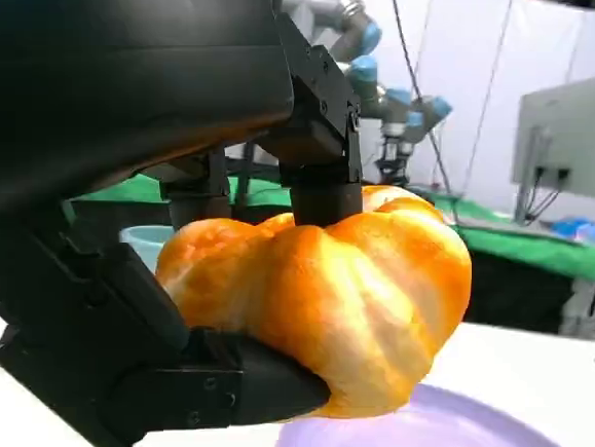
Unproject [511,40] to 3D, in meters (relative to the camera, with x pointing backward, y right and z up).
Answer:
(-2.018, 1.074, 0.924)

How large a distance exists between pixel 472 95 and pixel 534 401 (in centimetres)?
197.5

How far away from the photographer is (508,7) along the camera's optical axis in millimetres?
1989

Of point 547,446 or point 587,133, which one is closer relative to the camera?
point 547,446

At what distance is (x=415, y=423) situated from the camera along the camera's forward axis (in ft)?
0.972

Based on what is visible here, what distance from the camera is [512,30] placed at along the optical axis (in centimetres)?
201.0

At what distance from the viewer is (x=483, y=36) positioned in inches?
78.95

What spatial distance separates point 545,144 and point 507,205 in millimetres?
804

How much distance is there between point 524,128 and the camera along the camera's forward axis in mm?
1498

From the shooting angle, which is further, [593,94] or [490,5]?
[490,5]

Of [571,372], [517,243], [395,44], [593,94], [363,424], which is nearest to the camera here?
[363,424]

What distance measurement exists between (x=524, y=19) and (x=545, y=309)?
1775 mm

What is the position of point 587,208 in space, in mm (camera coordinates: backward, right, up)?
(-1856, 1348, 72)

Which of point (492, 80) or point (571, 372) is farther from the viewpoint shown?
point (492, 80)

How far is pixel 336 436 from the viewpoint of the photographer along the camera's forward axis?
0.270m

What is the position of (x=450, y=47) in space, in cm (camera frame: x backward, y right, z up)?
(-200.7, 76.2, 87.9)

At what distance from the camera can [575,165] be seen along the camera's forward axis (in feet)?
4.084

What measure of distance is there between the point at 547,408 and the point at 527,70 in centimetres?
214.0

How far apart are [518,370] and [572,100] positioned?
3.877 feet

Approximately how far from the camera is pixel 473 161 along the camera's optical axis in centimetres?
210.0

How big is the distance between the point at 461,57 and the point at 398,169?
1051mm

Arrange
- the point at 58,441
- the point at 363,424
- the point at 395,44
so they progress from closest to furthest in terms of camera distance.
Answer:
the point at 58,441, the point at 363,424, the point at 395,44

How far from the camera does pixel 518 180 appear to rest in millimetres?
1537
